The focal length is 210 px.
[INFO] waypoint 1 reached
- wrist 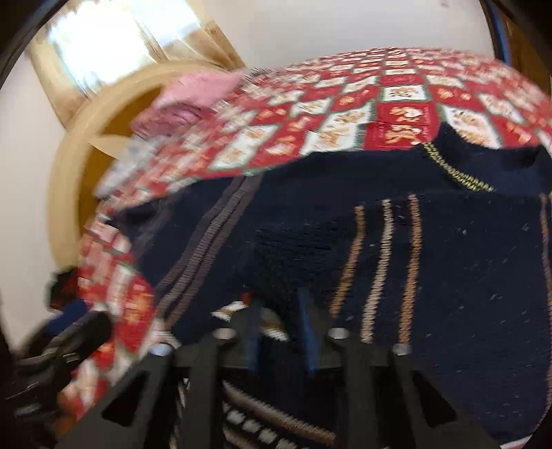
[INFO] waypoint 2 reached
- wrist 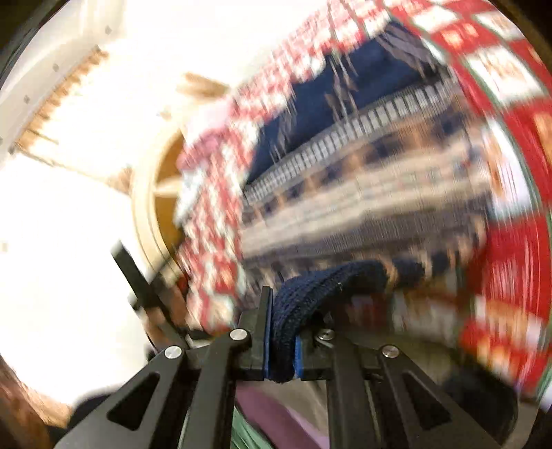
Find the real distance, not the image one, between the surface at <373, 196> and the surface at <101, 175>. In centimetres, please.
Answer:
181.3
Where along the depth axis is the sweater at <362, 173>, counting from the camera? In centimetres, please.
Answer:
20.8
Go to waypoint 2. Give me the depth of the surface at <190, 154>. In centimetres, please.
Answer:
116.3
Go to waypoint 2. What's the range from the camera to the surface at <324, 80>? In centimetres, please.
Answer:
28.7
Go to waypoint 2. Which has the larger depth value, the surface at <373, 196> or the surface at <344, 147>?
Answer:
surface at <344, 147>
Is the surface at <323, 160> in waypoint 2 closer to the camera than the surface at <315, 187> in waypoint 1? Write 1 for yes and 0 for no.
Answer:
0
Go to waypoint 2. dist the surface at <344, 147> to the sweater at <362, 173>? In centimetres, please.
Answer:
4.9
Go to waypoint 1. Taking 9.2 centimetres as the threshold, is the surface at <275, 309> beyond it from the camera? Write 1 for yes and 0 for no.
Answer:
1
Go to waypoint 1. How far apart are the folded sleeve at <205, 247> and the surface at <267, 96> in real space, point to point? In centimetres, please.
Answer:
49.1
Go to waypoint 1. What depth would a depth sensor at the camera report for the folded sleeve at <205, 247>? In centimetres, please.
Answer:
17.5
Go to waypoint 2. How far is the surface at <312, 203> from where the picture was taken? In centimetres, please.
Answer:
27.8
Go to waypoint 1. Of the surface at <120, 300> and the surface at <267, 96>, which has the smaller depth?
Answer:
surface at <120, 300>
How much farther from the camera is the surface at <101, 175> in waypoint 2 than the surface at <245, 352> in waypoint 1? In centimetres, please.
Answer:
110.0
